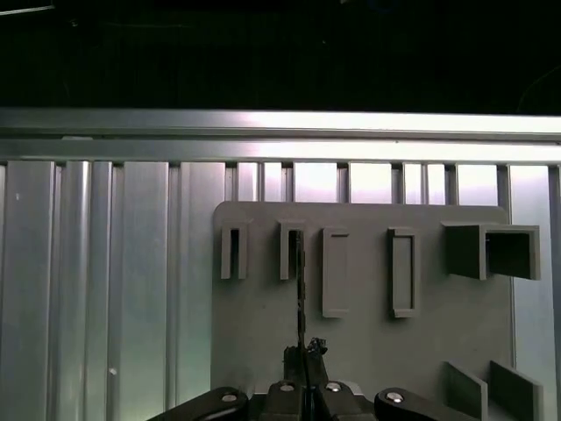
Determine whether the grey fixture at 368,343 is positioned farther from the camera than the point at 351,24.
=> nope
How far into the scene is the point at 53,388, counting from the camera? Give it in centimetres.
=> 23.2 centimetres
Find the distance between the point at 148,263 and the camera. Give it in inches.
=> 9.4 inches
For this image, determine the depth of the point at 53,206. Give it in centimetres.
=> 23.7 centimetres
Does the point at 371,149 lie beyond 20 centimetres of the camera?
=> yep
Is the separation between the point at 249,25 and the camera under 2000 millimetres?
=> yep
